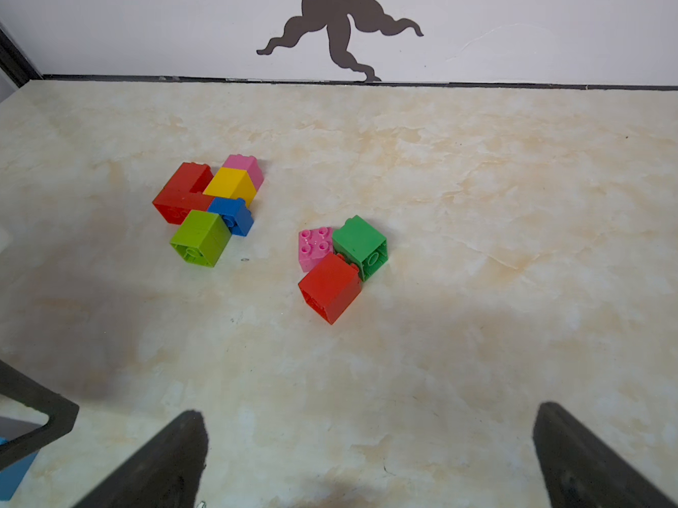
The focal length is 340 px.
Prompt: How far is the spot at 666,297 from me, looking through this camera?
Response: About 10.0 in

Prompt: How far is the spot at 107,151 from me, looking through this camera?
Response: About 19.0 in

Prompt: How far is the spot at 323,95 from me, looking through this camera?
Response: About 19.1 in

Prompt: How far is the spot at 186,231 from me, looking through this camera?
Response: About 13.2 in

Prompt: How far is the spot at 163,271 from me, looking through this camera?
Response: About 14.0 in

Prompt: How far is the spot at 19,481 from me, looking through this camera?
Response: About 10.7 in

